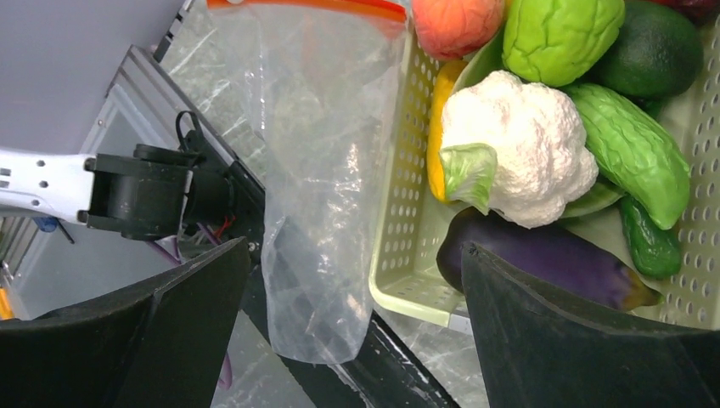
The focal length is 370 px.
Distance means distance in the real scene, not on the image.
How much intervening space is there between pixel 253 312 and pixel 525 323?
0.39 meters

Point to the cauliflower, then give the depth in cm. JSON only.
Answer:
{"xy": [518, 144], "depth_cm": 20.8}

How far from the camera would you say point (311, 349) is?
287mm

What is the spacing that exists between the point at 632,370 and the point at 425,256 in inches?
11.70

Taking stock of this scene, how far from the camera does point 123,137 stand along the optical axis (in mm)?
550

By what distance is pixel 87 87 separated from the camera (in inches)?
21.50

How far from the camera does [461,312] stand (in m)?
0.26

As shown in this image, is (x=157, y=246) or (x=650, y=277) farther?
(x=157, y=246)

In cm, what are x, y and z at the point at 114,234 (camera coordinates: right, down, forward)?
(-38.3, 4.8, 55.4)

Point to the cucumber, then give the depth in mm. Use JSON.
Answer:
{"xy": [627, 144], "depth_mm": 225}

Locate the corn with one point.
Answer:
(435,153)

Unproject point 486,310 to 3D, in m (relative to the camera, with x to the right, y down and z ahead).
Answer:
(0.038, 0.034, 0.117)

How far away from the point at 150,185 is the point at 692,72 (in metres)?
0.41

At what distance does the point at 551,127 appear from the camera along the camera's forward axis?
0.697 ft

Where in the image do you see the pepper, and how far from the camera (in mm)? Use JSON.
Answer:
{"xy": [560, 34], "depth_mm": 217}

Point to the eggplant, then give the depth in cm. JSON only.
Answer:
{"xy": [542, 256], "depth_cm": 25.0}

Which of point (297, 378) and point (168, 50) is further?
point (168, 50)

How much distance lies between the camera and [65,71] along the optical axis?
1.678 ft

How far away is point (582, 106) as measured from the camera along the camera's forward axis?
25.3 centimetres

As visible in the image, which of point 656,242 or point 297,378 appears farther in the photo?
point 297,378

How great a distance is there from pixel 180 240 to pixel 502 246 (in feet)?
1.32

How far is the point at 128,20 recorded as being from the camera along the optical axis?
52.1cm
